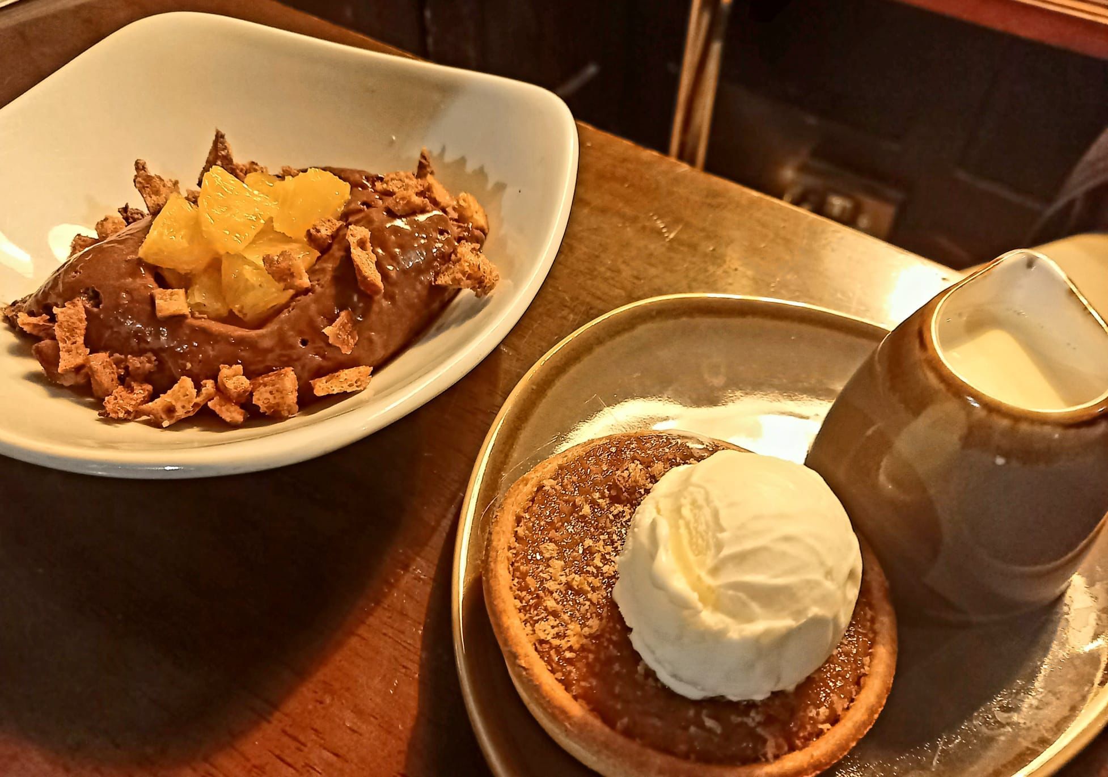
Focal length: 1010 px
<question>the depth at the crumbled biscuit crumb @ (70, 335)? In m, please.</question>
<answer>about 0.238 m</answer>
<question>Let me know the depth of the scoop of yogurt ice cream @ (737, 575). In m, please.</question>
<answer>about 0.191 m</answer>
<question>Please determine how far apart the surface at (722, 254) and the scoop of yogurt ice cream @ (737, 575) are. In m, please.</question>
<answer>about 0.143 m</answer>
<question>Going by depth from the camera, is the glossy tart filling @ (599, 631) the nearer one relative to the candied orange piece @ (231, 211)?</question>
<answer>yes</answer>
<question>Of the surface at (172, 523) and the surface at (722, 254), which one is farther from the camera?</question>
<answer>the surface at (722, 254)</answer>
